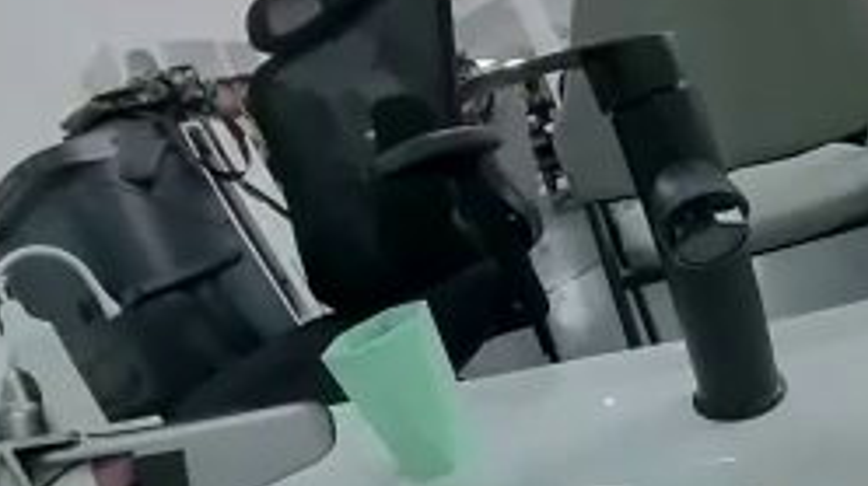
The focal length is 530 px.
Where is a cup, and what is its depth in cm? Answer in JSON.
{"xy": [397, 372], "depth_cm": 28.8}
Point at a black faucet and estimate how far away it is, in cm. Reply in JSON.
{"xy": [701, 218], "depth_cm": 13.8}
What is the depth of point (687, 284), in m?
0.223
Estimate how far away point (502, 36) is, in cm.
502.2
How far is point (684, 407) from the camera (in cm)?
26.0
